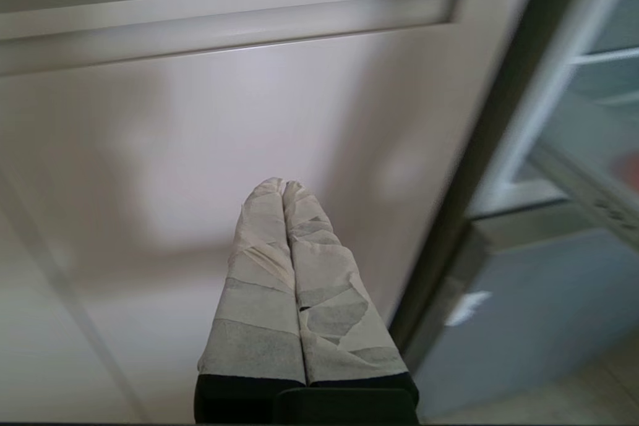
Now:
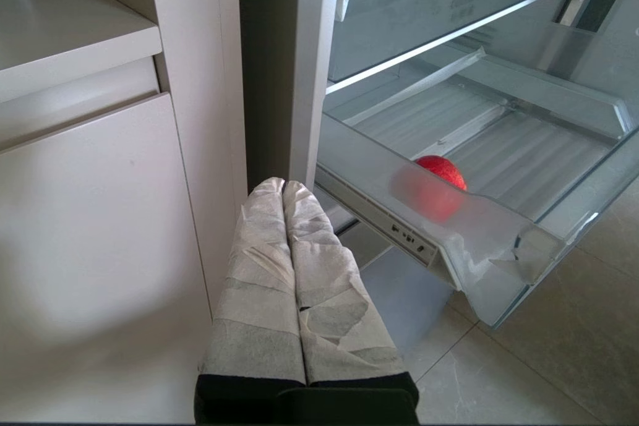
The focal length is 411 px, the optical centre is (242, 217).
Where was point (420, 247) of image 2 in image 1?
[631, 227]
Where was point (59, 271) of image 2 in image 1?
[323, 146]
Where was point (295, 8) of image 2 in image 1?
out of view
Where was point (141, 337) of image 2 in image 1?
[337, 233]
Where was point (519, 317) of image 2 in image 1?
out of view
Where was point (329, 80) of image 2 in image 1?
[588, 54]
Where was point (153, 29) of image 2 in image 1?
out of view
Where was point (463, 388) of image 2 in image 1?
out of view
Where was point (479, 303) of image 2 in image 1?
out of view
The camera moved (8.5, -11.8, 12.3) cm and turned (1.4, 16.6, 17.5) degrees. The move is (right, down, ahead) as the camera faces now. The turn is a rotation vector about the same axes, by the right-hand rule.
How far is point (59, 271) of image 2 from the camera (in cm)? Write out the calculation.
Same point in image 1: (323, 146)
Lens distortion: small
Corrected for the turn = (323, 146) rotated by (-1.4, -16.6, -17.5) degrees = (181, 154)
Parallax in x = 181 - 59 = 122 px
Pixels from centre = 181 - 242 = -61 px
Depth = (focal length × move right - pixels from centre × move ahead) / parallax = (411 × 8.5 - (-61) × 12.3) / 122 = (3493.5 - (-750.3)) / 122 = 4243.8 / 122 = 34.8 cm
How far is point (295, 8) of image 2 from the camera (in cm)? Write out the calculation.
Same point in image 1: out of view, so can't triangulate
Depth by eye ≈ 30.7 cm
